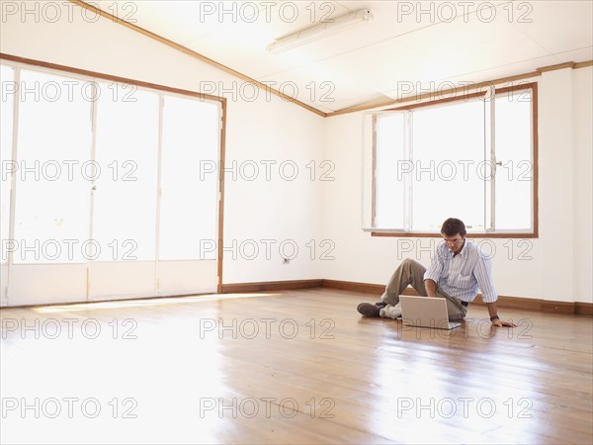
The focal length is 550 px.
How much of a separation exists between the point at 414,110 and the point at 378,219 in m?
1.47

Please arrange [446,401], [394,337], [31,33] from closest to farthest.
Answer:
[446,401] < [394,337] < [31,33]

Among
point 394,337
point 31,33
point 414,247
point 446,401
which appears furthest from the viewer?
point 414,247

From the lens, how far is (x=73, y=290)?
18.5ft

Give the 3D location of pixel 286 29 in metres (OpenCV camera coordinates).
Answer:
(-0.11, -2.00, 5.65)

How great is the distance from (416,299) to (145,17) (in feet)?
13.6

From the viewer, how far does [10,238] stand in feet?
17.2

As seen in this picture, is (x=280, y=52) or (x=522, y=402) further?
(x=280, y=52)

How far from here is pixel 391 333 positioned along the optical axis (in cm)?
393

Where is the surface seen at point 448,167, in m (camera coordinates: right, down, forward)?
(1.80, -0.65, 6.46)

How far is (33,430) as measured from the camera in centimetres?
186

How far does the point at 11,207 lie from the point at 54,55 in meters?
1.61

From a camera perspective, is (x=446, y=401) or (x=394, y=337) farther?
(x=394, y=337)

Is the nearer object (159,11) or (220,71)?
(159,11)

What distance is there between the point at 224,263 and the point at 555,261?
3775 mm

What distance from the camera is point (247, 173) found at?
7133 mm

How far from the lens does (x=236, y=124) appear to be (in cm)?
702

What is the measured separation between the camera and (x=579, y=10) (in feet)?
14.8

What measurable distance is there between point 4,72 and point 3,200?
1.24 meters

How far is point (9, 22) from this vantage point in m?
5.27

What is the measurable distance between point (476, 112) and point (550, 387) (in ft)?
14.1

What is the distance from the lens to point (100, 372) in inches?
106

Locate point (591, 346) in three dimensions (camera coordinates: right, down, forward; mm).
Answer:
(1970, 828, 3643)
